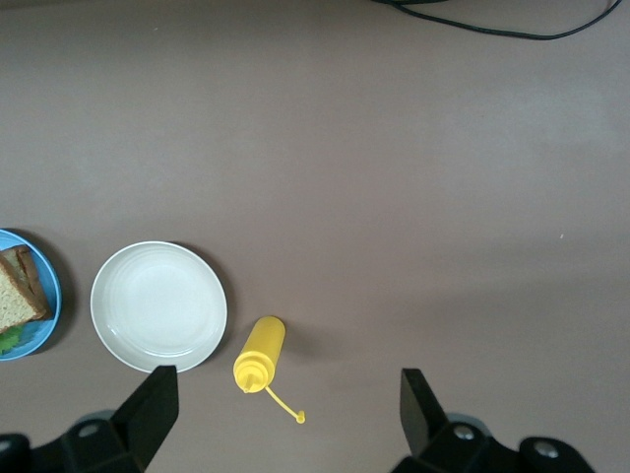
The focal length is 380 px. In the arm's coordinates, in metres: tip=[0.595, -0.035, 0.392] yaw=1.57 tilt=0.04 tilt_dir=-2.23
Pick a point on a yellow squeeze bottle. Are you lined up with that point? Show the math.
Yellow squeeze bottle: at (254, 365)
Where the gripper would land: (315, 254)
Gap right in the picture ~ -0.066 m
Gap up in the picture ~ -0.105 m
Picture right, in the arm's axes = (cos(yaw), sin(yaw)) = (cos(1.57), sin(1.57)) = (0.001, 1.000)
Picture up, in the arm's axes = (-sin(yaw), cos(yaw)) = (-1.000, 0.001)
Move = gap right * picture right + gap up * picture up = -0.066 * (0.001, 1.000) + (-0.105) * (-1.000, 0.001) = (0.105, -0.066) m
Goal = tip + move = (0.595, -0.035) + (0.105, -0.066) = (0.700, -0.101) m
Length of the move = sqrt(0.105**2 + (-0.066)**2) = 0.124 m
Lined up (within 0.02 m)? 0.124 >= 0.02, so no
